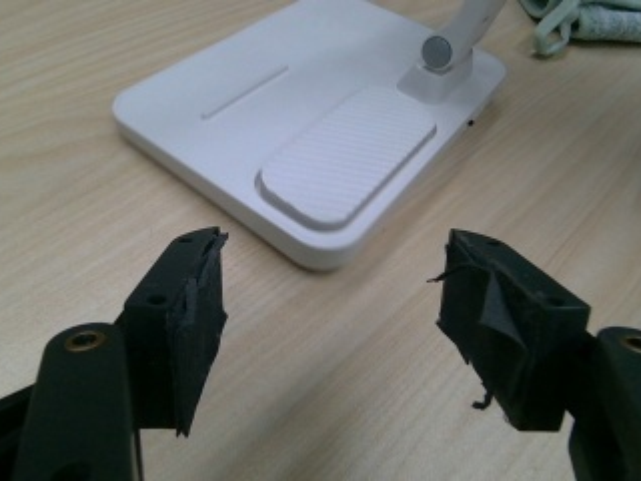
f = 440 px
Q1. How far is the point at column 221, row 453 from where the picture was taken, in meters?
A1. 0.12

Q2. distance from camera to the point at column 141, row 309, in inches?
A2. 3

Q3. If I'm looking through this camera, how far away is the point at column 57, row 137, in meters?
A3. 0.18

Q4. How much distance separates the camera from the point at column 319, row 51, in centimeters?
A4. 22

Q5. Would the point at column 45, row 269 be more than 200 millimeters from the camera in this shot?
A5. No.

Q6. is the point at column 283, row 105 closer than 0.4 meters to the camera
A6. Yes.

